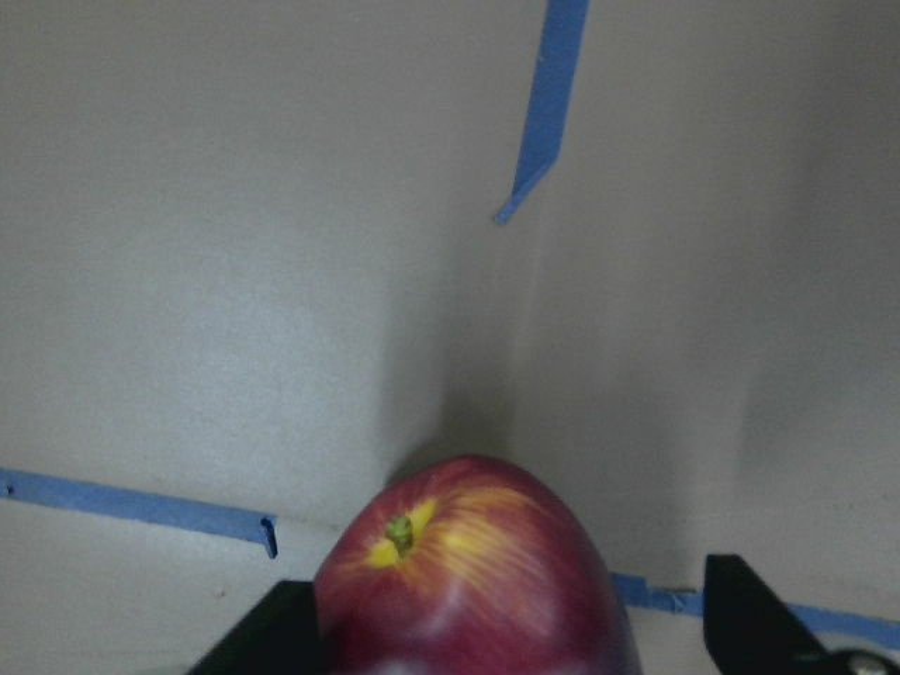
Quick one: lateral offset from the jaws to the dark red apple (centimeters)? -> 0.9 centimeters to the left or so.
